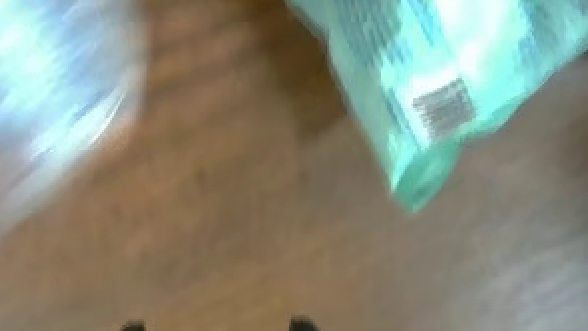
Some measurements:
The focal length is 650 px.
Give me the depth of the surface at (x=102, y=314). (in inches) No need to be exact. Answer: 8
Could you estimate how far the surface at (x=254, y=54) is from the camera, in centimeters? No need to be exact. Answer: 18
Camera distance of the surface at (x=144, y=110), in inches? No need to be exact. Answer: 7
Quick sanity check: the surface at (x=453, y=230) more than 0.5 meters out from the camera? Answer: no
